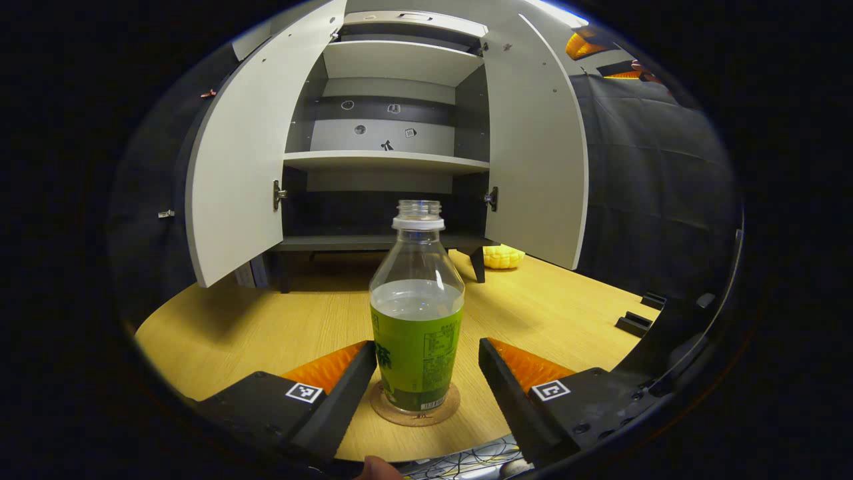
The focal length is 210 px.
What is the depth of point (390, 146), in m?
0.646
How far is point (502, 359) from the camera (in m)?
0.108
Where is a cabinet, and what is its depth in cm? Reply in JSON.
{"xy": [393, 127], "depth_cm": 63.0}
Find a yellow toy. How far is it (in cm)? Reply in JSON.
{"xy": [502, 257], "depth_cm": 59.8}
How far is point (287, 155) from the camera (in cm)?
33.9
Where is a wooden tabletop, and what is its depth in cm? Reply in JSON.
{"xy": [266, 327], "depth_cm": 28.2}
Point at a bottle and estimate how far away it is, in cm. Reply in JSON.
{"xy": [417, 313], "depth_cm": 11.7}
